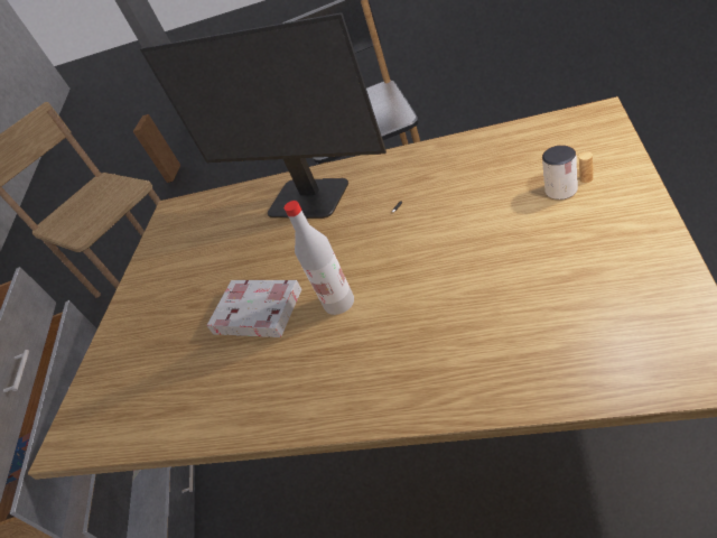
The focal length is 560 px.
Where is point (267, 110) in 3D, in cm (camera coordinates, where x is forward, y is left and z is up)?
(145.7, 23.6, 40.9)

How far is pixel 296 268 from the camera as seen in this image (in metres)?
1.464

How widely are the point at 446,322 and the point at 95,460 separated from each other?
813 mm

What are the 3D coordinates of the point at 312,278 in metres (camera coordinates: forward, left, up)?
(1.230, 0.101, -0.021)

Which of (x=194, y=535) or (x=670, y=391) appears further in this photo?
(x=194, y=535)

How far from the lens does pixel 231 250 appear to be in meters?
1.604

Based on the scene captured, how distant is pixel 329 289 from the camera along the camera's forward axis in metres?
1.249

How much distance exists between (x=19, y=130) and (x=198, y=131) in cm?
126.6

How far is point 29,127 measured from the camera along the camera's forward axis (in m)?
2.411

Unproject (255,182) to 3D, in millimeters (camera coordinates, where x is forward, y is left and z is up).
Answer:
(1821, 331, 280)

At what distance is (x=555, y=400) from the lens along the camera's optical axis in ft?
3.286

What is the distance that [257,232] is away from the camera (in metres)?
1.627

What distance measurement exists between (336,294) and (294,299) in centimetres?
14.9

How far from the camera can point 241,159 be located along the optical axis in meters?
1.630

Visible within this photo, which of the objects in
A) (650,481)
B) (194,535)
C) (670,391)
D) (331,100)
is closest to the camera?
(670,391)

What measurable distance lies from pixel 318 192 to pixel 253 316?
0.486m

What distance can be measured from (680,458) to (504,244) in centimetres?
78.9

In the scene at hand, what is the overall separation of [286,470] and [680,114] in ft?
7.187

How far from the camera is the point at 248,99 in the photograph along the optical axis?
1.451 m

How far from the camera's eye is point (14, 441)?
132.2 centimetres

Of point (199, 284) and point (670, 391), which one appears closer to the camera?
point (670, 391)

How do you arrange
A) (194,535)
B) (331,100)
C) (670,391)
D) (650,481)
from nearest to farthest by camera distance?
(670,391)
(331,100)
(650,481)
(194,535)
